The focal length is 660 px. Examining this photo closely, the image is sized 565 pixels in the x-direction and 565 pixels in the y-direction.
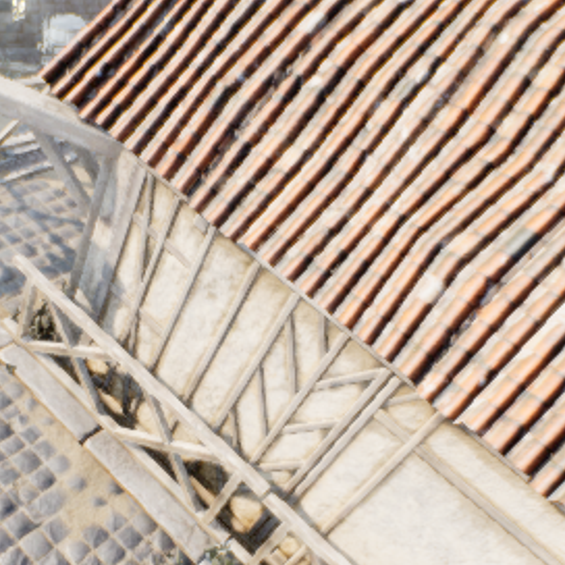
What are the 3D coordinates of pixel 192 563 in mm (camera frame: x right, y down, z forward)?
(-894, 2764, 6198)

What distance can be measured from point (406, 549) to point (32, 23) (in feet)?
57.2

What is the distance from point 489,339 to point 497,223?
82cm

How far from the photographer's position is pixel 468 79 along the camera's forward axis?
543cm

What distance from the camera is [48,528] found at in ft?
19.0

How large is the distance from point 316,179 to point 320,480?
2.57 metres

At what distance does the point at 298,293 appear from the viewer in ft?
17.1

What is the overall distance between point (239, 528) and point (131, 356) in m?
2.08

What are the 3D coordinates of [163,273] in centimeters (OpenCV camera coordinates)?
(-111, -7, 597)

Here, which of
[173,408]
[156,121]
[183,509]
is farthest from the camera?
[183,509]

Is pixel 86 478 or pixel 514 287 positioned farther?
pixel 86 478

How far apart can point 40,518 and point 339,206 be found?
12.9 feet

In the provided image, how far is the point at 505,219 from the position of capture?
16.6 feet

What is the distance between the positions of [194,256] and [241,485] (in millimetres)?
2344

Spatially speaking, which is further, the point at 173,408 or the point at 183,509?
the point at 183,509

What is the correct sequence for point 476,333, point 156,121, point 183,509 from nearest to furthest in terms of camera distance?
point 476,333 → point 156,121 → point 183,509

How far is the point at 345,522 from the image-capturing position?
19.1 ft

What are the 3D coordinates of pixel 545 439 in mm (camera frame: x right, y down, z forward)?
(1686, 1058, 4613)

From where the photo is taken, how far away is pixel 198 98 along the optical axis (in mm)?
5530

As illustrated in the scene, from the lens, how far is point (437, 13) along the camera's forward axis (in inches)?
221

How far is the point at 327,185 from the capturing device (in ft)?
17.2

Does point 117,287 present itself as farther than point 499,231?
Yes

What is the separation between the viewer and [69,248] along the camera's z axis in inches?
345
